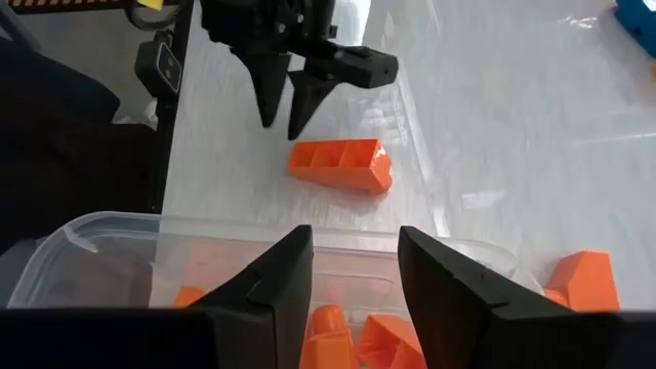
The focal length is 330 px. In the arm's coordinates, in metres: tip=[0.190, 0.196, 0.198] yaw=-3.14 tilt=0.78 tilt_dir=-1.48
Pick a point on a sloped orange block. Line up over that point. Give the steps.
Sloped orange block: pixel (387, 349)
Spot straight below the gripper: (357, 299)
Error right in the picture ≈ 0.020 m
Error up in the picture ≈ -0.038 m
Picture right, in the arm's axes = (cos(yaw), sin(yaw)) = (cos(-3.14), sin(-3.14)) = (-1.000, -0.002)
Picture up, in the arm's axes = (-sin(yaw), cos(yaw)) = (0.002, -1.000)
Move = error right × picture right + error up × picture up = 0.020 × (-1.000, -0.002) + (-0.038) × (0.002, -1.000) = (-0.020, 0.038) m
Target = tip + move = (0.190, 0.196) + (-0.020, 0.038) = (0.170, 0.234) m
Distance to move = √((-0.020)² + 0.038²) = 0.043 m
Lined up already (within 0.02 m)? 0.043 ≥ 0.02, so no
